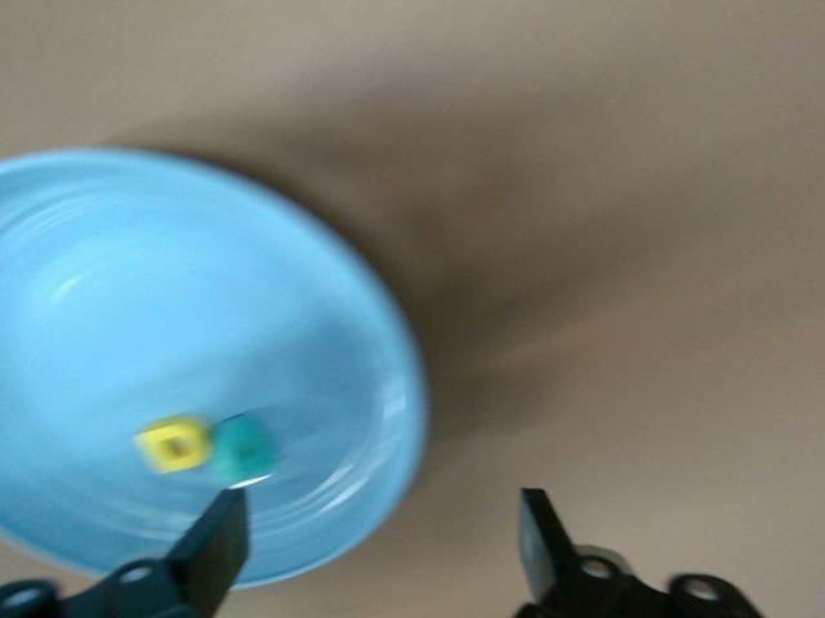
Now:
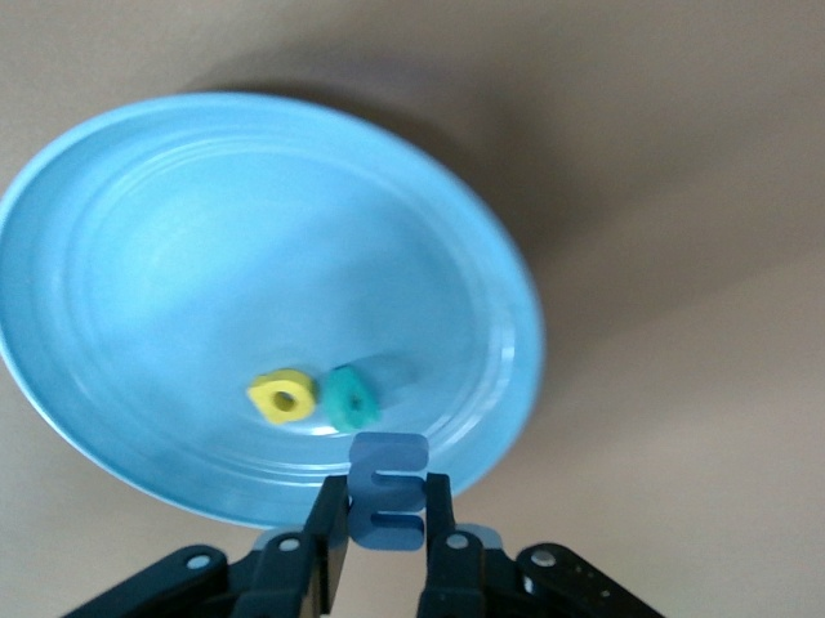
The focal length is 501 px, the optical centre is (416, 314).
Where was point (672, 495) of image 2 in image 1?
hidden
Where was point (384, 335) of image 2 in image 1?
[277, 388]
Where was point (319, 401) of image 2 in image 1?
[212, 449]
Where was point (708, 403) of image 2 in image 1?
[589, 473]
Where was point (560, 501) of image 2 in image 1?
[453, 569]
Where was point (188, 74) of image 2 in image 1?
[104, 133]
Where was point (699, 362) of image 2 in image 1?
[578, 432]
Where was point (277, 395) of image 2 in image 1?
[167, 443]
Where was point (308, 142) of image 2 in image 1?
[208, 203]
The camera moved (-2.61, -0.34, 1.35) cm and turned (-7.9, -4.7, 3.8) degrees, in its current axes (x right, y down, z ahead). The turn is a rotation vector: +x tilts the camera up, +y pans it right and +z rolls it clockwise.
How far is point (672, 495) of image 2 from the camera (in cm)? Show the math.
Same point in image 1: hidden, so can't triangulate
Depth ≈ 26.0 cm
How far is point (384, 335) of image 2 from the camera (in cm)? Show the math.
Same point in image 1: (277, 388)
Lens distortion: small
Without the rotation = (277, 388) rotated by (7.9, 4.7, -3.8) degrees = (325, 325)
Shift in x = 325 - 384 = -59 px
Pixels from centre = 325 - 416 = -91 px
Depth = (focal length × move right - pixels from centre × move ahead) / shift = (501 × (-2.61) - (-91) × 1.35) / (-59) = (-1307.61 - (-122.85)) / (-59) = -1184.76 / (-59) = 20.1 cm
